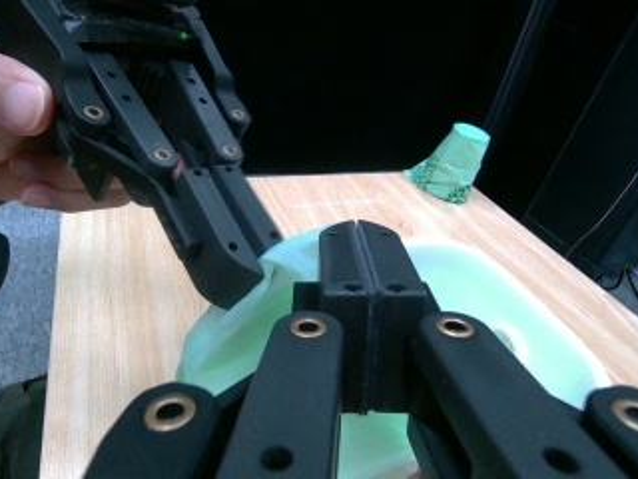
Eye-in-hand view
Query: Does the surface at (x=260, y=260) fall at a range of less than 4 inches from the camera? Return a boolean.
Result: false
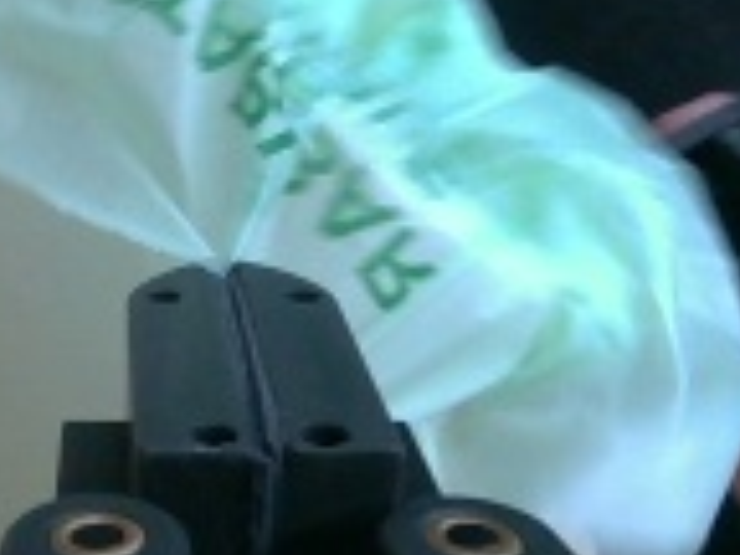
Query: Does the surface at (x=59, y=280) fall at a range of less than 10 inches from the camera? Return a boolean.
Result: true
